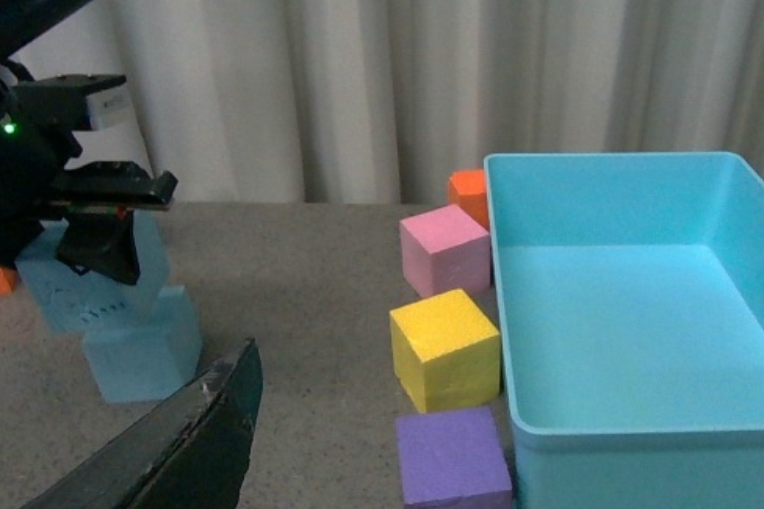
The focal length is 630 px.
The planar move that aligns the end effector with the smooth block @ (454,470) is 0.8 cm to the left and 22.2 cm down.
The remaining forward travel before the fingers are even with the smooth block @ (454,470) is 15.0 cm.
